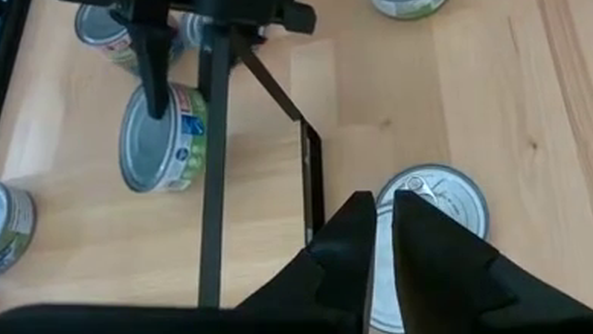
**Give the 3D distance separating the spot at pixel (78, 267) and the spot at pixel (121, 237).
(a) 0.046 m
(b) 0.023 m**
(a) 0.046 m

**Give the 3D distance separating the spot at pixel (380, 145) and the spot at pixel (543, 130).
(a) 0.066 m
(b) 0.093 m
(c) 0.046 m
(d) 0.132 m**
(d) 0.132 m

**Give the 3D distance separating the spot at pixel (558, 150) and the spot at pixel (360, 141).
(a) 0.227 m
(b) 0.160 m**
(b) 0.160 m

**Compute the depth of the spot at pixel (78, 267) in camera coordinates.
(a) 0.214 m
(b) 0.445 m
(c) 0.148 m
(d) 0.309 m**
(b) 0.445 m

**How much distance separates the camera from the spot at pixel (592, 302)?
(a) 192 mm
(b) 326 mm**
(b) 326 mm

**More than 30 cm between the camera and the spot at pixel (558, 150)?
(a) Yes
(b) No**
(a) Yes

